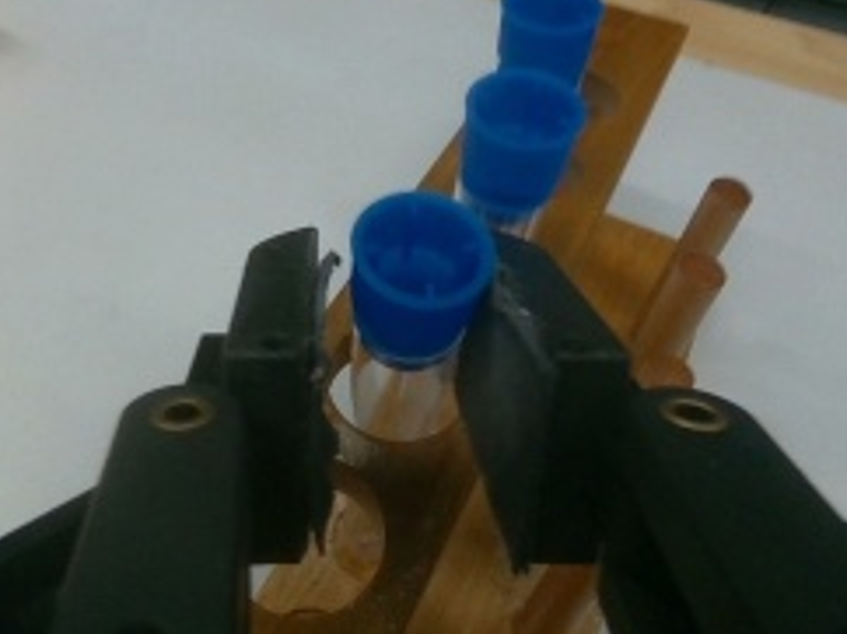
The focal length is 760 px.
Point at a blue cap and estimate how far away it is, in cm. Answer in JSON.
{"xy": [418, 239], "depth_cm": 8.2}
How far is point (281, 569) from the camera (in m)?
0.102
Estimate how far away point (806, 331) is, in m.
0.235
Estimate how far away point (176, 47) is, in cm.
34.3
